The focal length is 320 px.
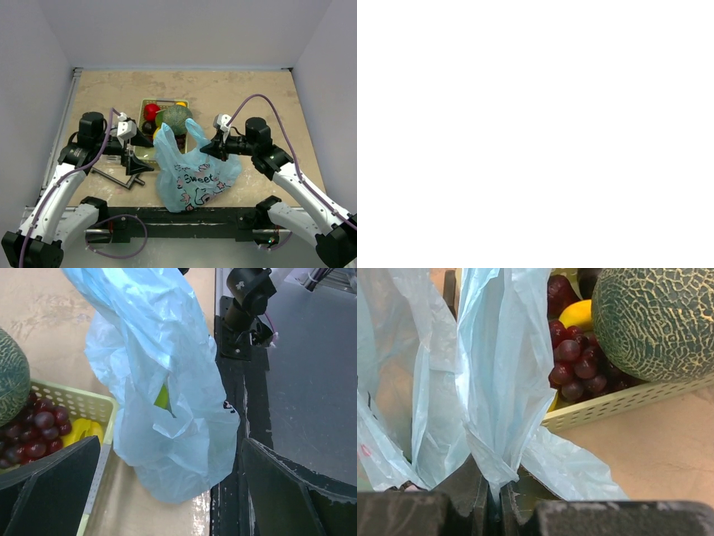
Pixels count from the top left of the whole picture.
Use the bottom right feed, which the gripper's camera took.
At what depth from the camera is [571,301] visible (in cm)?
39.1

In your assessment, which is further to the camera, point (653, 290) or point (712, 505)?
point (712, 505)

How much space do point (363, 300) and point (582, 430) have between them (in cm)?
26.2

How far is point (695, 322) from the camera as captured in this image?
205 mm

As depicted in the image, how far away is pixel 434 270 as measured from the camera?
0.46 meters

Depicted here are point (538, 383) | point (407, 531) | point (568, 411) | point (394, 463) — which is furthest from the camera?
point (568, 411)

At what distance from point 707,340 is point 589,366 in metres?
0.10

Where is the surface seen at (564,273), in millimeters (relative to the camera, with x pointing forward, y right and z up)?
(414, 36, 165)

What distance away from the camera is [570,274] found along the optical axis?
42.1 cm

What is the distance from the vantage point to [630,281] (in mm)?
218

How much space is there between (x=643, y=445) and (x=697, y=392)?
9.0cm

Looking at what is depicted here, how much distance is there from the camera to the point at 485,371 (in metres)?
0.09

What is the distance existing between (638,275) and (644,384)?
103 millimetres

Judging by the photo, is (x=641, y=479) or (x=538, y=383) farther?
(x=641, y=479)

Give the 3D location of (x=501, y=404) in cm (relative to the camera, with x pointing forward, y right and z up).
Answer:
(9.2, -1.0, -0.1)

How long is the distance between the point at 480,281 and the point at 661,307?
15.9cm

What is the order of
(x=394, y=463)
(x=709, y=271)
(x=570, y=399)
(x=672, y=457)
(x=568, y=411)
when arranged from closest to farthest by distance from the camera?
(x=394, y=463) → (x=709, y=271) → (x=568, y=411) → (x=570, y=399) → (x=672, y=457)

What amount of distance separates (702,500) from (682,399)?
0.11 metres

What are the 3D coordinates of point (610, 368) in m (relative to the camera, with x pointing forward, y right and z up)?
(0.303, 0.067, 0.031)

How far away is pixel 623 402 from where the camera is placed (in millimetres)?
315

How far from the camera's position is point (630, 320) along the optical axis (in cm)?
22.4

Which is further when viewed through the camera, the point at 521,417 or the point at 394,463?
the point at 394,463

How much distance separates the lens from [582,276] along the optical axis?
1.282ft
